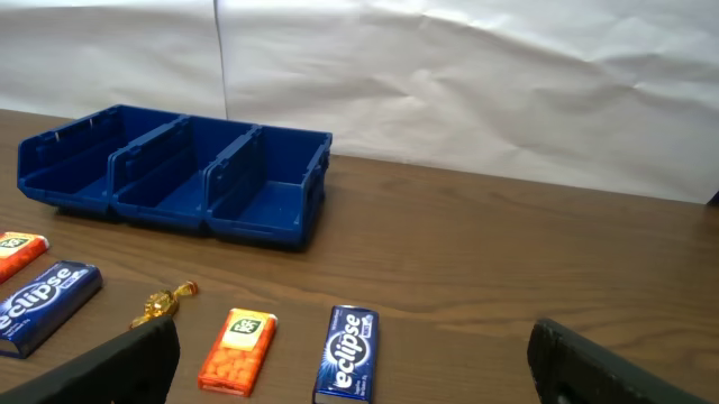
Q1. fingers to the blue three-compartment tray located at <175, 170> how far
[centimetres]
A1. 43.7

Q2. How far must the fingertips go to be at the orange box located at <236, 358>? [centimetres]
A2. 19.9

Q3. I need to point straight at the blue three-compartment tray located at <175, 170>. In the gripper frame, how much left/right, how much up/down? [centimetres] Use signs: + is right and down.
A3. [-23.7, 10.7]

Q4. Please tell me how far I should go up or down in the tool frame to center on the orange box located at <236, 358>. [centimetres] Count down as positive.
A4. 14.6

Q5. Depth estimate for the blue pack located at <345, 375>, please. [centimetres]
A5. 24.4

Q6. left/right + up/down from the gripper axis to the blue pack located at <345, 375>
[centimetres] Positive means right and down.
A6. [-1.0, 14.1]

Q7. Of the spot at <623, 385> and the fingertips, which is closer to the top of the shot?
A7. the fingertips

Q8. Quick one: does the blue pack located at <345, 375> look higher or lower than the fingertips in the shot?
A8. lower

